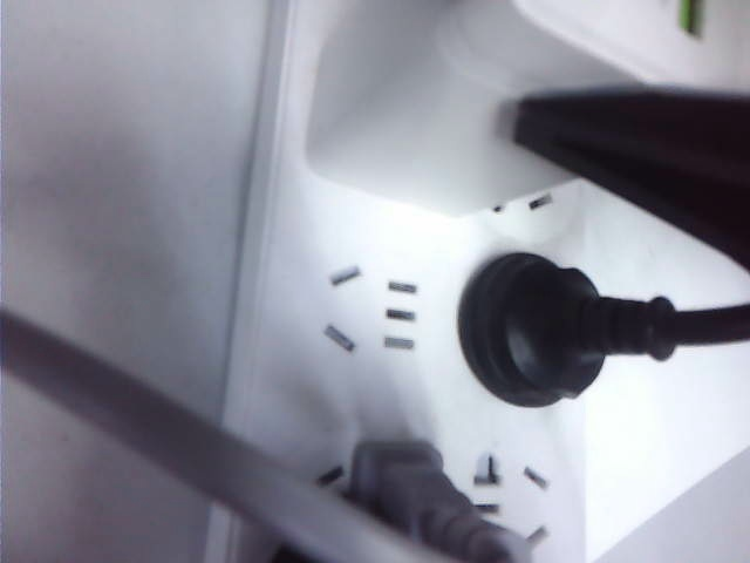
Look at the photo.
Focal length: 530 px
Left/right offset of the grey plug near (x=410, y=494) with respect to the end effector?
Answer: 0.014 meters to the right
Determine whether the black plug near (x=533, y=332) is positioned to the right of the gripper in the frame.
Options: No | Yes
Answer: Yes
gripper-frame offset to the socket near (x=400, y=316)?
Answer: 0.012 meters to the right, 0.017 meters up and 0.034 meters forward
After going 0.058 meters forward, am I still short of the black plug near (x=533, y=332)?
Options: No | Yes
Answer: No
Tell me the horizontal and vertical moves to align the end effector with the charger near (x=410, y=117).
Options: 0.013 meters to the right and 0.061 meters down | 0.013 meters to the right and 0.061 meters up
Answer: 0.013 meters to the right and 0.061 meters up
Given the gripper's current pointing direction, how far ahead of the fingertips is the charger near (x=410, y=117)?
Answer: 0.021 meters
